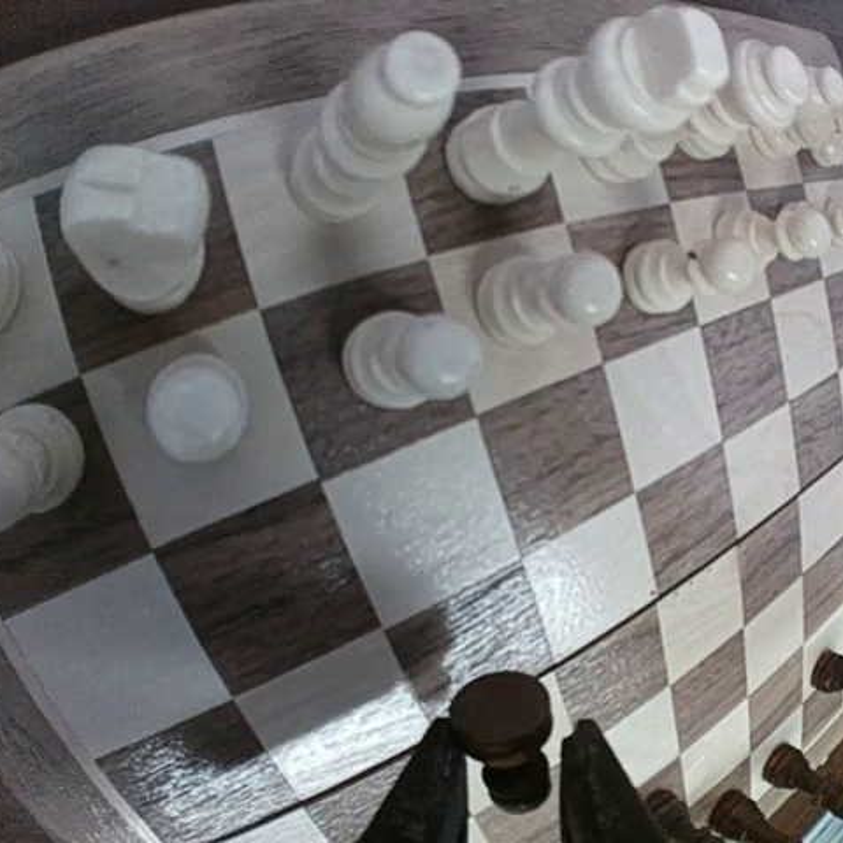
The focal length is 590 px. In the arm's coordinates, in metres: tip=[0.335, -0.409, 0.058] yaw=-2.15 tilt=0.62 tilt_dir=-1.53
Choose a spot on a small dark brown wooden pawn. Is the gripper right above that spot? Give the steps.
Small dark brown wooden pawn: at (504, 712)
Spot straight below the gripper: (515, 744)
Gap right in the picture ≈ -0.005 m
Gap up in the picture ≈ 0.012 m
Picture right, in the arm's axes = (cos(yaw), sin(yaw)) = (cos(-2.15), sin(-2.15)) = (-0.547, -0.837)
Picture up, in the arm's axes = (-sin(yaw), cos(yaw)) = (0.837, -0.547)
Move = gap right × picture right + gap up × picture up = -0.005 × (-0.547, -0.837) + 0.012 × (0.837, -0.547) = (0.013, -0.002) m
Goal = tip + move = (0.335, -0.409) + (0.013, -0.002) = (0.348, -0.411) m
Distance to move = √(0.013² + (-0.002)²) = 0.013 m
Lined up (within 0.02 m)? 0.013 < 0.02, so yes
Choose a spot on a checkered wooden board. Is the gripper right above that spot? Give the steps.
Checkered wooden board: at (457, 508)
Spot straight below the gripper: (515, 744)
Gap right in the picture ≈ -0.001 m
Gap up in the picture ≈ 0.039 m
Picture right, in the arm's axes = (cos(yaw), sin(yaw)) = (cos(-2.15), sin(-2.15)) = (-0.547, -0.837)
Picture up, in the arm's axes = (-sin(yaw), cos(yaw)) = (0.837, -0.547)
Move = gap right × picture right + gap up × picture up = -0.001 × (-0.547, -0.837) + 0.039 × (0.837, -0.547) = (0.033, -0.020) m
Goal = tip + move = (0.335, -0.409) + (0.033, -0.020) = (0.368, -0.429) m
Distance to move = √(0.033² + (-0.020)²) = 0.039 m
Lined up (within 0.02 m)? 0.039 ≥ 0.02, so no
